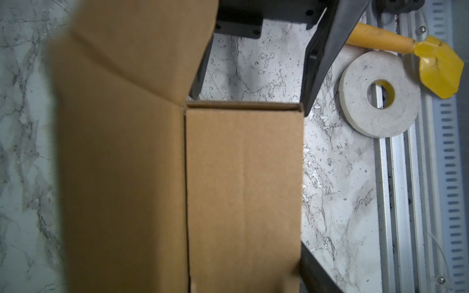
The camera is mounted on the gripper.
Is the white tape roll located at (379,95) inside 61 cm of the manipulator's finger tips? Answer: Yes
Move the end effector until it points at the box located at (243,177) — how far in each direction, sideways and vertical? No need to be exact. Answer: Jog 0 cm right and 5 cm up.
